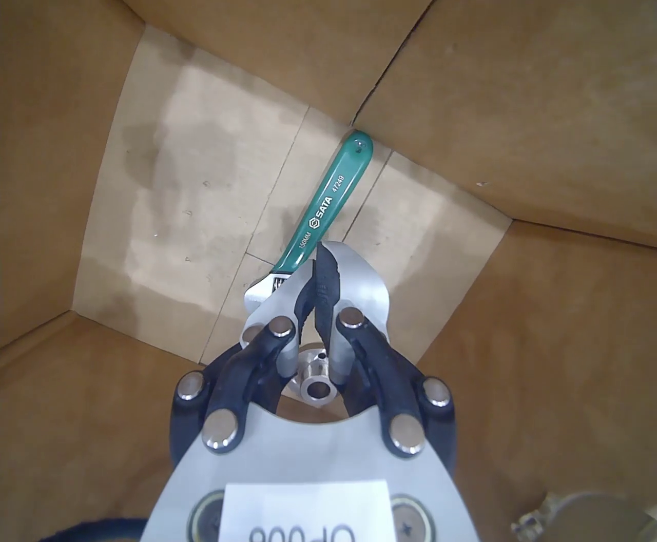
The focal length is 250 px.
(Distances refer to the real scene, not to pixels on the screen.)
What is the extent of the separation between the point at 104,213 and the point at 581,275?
11.93 inches

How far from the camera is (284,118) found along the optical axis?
0.158 m

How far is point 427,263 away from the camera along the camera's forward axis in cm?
18.7

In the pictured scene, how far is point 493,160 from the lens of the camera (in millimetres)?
104

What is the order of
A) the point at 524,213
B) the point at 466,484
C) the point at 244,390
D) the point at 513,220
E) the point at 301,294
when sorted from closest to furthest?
the point at 244,390 → the point at 301,294 → the point at 466,484 → the point at 524,213 → the point at 513,220

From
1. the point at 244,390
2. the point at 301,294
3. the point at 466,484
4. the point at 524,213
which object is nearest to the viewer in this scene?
the point at 244,390

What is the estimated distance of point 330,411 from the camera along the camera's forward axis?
0.228 m

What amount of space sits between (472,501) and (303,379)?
0.415 ft

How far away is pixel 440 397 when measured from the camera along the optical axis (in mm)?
67

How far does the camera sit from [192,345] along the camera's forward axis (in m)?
0.208

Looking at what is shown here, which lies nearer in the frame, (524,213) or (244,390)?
(244,390)

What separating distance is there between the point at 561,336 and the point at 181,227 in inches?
9.55

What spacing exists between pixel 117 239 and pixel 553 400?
0.941ft

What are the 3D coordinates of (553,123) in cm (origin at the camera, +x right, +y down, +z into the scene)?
(6.8, -4.0, 6.4)

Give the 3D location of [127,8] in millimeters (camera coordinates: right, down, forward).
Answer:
(-107, -145, 123)

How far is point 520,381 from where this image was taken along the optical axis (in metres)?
0.128

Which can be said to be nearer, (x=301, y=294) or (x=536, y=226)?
(x=301, y=294)

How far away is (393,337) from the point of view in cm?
20.6

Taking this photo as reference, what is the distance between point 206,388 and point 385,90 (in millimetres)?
122

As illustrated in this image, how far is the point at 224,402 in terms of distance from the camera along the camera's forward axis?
63 mm

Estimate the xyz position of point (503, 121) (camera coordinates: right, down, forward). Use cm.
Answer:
(6.1, -4.7, 7.5)

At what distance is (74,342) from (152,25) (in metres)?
0.223

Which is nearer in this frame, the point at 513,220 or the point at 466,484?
the point at 466,484
